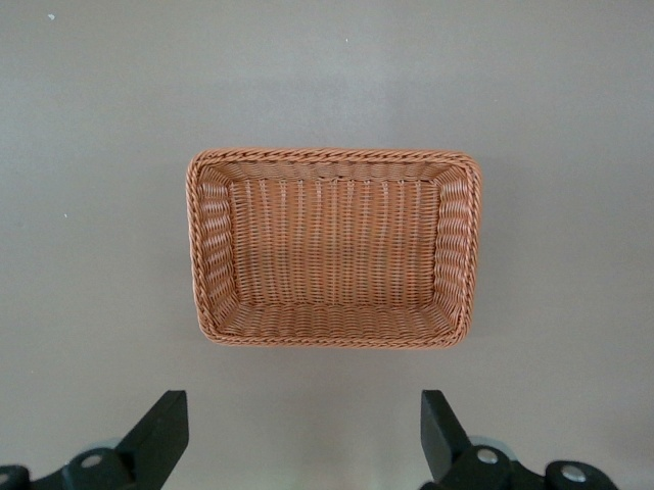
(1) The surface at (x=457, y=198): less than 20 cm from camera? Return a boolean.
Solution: false
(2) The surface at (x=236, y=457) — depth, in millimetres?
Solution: approximately 609 mm
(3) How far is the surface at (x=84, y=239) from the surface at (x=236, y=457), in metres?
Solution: approximately 0.394 m
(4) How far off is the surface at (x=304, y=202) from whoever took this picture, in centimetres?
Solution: approximately 52.0 cm
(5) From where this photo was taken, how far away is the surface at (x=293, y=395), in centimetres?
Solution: approximately 58.4 cm
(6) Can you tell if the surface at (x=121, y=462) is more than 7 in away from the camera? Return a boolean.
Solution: false
